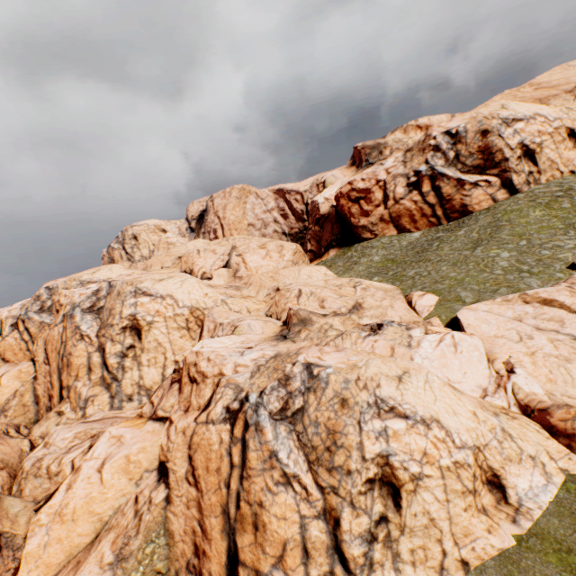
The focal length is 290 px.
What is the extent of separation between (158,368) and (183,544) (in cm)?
1745

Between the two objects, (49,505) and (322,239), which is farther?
(322,239)

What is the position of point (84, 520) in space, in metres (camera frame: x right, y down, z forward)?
(-10.43, 11.90, 14.73)

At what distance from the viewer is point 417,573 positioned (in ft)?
31.8

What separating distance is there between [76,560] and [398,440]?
1600cm

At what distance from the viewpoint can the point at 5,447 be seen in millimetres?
18859

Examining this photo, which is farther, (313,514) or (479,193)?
(479,193)

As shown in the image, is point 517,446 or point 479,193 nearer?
point 517,446

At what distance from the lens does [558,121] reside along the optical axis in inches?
1586

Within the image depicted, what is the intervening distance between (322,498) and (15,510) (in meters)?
17.0

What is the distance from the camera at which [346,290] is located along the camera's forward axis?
2942cm

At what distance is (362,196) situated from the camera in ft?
165

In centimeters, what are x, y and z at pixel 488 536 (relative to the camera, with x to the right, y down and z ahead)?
(703, 874, 1011)

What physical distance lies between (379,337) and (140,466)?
1573 cm

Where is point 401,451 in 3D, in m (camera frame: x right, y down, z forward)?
(4.14, 5.94, 10.47)

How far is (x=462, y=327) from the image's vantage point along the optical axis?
64.4ft

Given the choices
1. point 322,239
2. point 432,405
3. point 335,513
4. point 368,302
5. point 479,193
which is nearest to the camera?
point 335,513

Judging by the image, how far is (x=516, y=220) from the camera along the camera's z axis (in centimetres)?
3319

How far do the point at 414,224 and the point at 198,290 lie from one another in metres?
34.3

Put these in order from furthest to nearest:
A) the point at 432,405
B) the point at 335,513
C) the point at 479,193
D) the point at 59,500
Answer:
the point at 479,193
the point at 59,500
the point at 432,405
the point at 335,513

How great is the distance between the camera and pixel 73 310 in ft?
101

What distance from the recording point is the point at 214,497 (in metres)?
12.2

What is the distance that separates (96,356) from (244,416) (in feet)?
74.7
